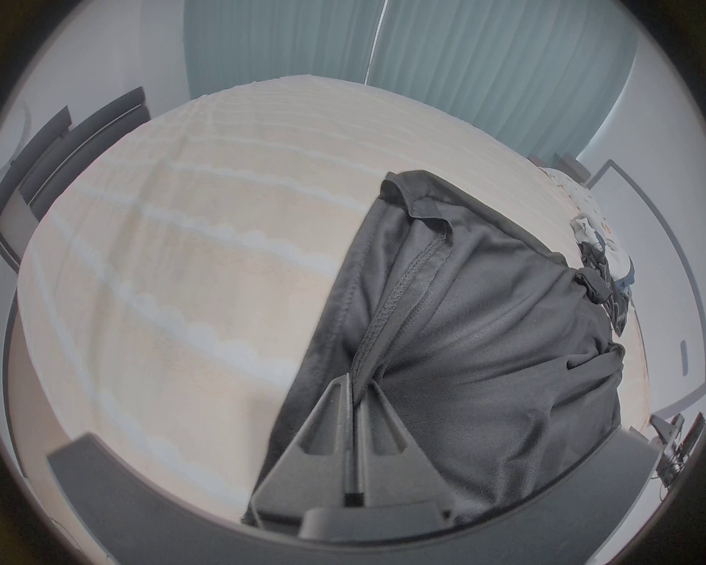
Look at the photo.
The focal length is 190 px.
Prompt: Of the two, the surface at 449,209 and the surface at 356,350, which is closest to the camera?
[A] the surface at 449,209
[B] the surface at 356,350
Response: B

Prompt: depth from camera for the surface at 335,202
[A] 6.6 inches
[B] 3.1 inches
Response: A

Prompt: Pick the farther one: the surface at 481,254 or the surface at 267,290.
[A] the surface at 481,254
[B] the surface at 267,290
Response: A

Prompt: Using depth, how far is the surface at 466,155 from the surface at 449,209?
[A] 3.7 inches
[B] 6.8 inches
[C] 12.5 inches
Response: C

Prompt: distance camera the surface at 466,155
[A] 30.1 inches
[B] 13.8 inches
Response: B

